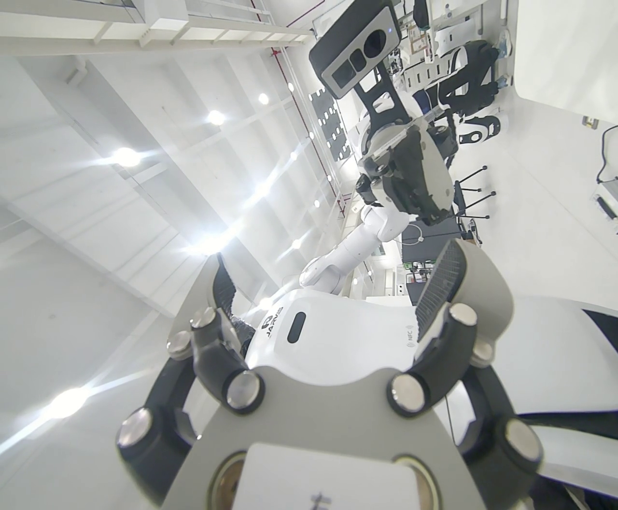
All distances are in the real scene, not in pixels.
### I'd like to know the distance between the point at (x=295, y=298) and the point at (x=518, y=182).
About 2.751 meters.

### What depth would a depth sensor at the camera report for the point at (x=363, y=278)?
Maybe 7.009 meters.

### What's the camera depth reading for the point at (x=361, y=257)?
Roughly 0.577 meters from the viewpoint.

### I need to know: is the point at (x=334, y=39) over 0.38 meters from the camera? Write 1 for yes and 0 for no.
0

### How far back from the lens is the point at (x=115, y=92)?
I'd estimate 3.780 meters.

